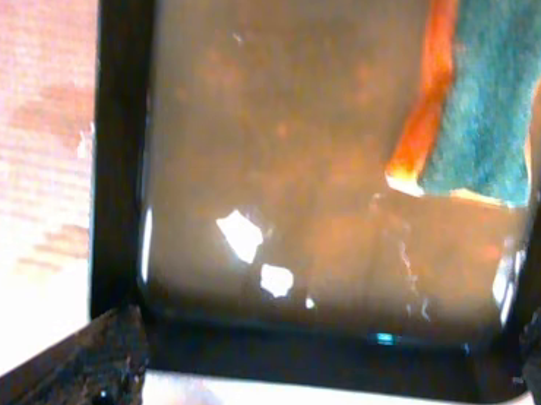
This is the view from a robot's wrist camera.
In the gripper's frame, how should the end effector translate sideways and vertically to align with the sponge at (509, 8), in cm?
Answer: 6.5 centimeters to the right, 4.7 centimeters up
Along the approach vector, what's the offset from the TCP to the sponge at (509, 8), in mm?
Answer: 112 millimeters
